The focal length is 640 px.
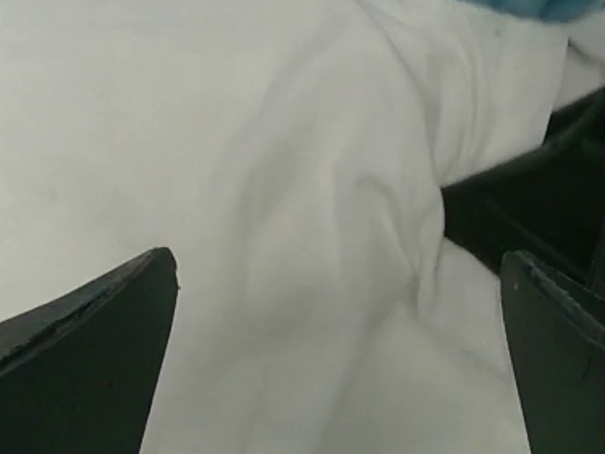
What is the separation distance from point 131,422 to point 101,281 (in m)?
0.028

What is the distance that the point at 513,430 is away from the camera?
266 millimetres

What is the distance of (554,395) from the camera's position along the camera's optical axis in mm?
107

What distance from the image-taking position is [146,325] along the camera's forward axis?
0.436ft

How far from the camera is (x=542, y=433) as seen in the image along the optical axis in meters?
0.114

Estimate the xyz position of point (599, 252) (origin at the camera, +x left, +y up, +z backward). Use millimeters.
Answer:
(-92, -8, -190)

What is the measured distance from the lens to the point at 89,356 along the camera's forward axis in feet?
0.353

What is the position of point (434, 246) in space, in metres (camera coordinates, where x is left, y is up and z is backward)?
(-0.055, -0.008, -0.262)

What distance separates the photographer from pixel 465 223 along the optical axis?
0.246 m

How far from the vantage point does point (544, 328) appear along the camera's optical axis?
0.369 feet

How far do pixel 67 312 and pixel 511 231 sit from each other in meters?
0.167

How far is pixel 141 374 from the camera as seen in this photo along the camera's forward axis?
5.18 inches

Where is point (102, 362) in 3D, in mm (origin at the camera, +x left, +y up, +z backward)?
(34, -23, -113)

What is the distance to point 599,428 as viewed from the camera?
8.6 centimetres
